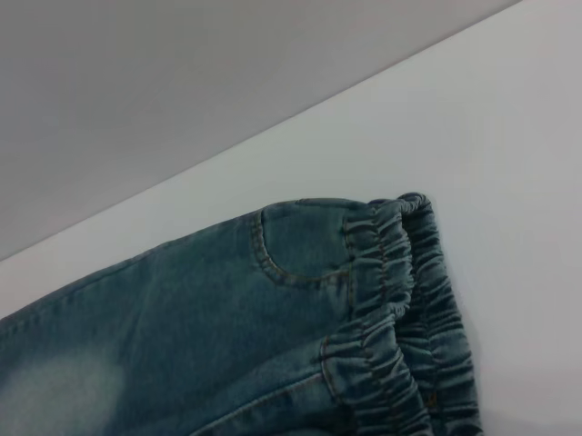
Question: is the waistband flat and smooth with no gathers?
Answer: No, it's gathered and elasticated.

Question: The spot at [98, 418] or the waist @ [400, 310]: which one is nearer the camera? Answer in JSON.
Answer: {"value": "waist @ [400, 310]"}

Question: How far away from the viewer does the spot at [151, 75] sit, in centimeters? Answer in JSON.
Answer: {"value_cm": 41.2}

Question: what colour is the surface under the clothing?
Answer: The surface is white.

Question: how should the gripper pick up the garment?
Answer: Pinch a fabric fold gently, lift slowly.

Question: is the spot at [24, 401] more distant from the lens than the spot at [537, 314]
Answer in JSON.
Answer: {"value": true}

